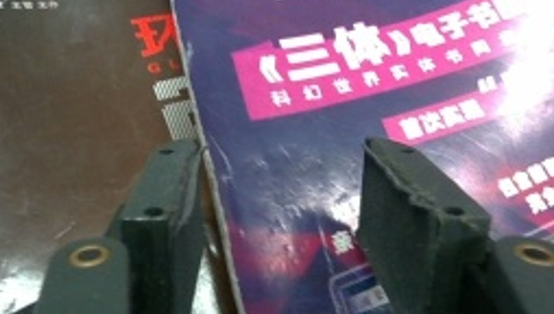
The surface at column 66, row 110 has a depth from the camera of 12.2 centimetres.
In this image, the depth of the surface at column 33, row 90 is roughly 12.2 centimetres.
Measured from the camera, the surface at column 478, row 236 is 7.0 centimetres away.
Weighing the surface at column 86, row 40 against the surface at column 363, row 247 for camera distance, the nearer is the surface at column 363, row 247.
The estimated depth of the surface at column 188, row 125 from the camera is 12.8 centimetres.
The surface at column 374, row 212 lies at roughly 9.1 centimetres from the camera.
A string stretched from the surface at column 33, row 90 to the surface at column 66, row 110 would measure 1.1 centimetres.
Measured point to point, the surface at column 188, row 125 and the surface at column 478, row 236 are 8.1 centimetres apart.
